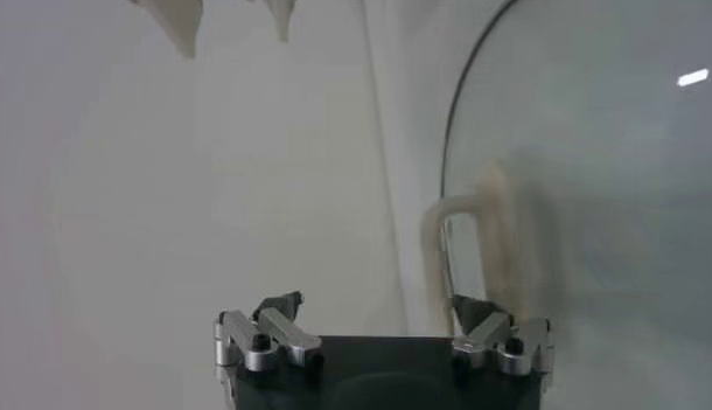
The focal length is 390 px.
<question>The spot at pixel (x=530, y=252) is it farther from camera than the spot at pixel (x=314, y=220)?</question>
<answer>No</answer>
<question>Of the two, the spot at pixel (x=626, y=186) and the spot at pixel (x=382, y=299), which is closest to the camera?</question>
<answer>The spot at pixel (x=626, y=186)</answer>
<question>How far off is the spot at pixel (x=204, y=144) from whoever took this picture?</question>
<answer>0.516 m</answer>
<question>When you look at this picture and think about how far things are from the camera, which would you say is nearer, the spot at pixel (x=644, y=87) or the spot at pixel (x=19, y=192)?</question>
<answer>The spot at pixel (x=644, y=87)</answer>
